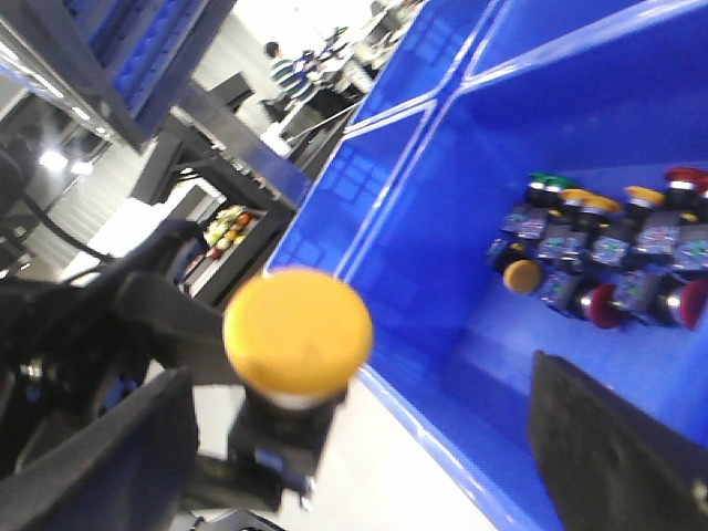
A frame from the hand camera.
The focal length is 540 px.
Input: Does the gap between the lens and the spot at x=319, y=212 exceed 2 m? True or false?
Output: false
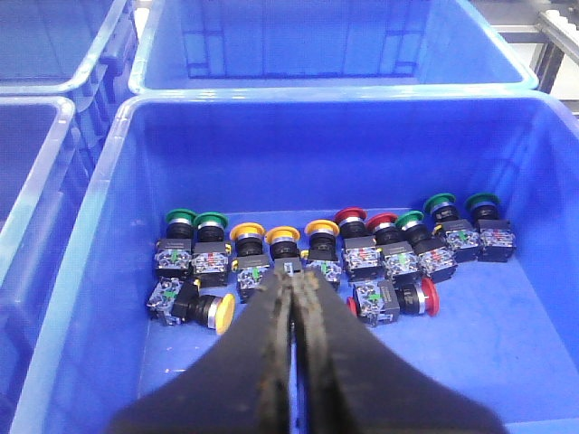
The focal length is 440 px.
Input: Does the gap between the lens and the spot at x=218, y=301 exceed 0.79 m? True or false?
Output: false
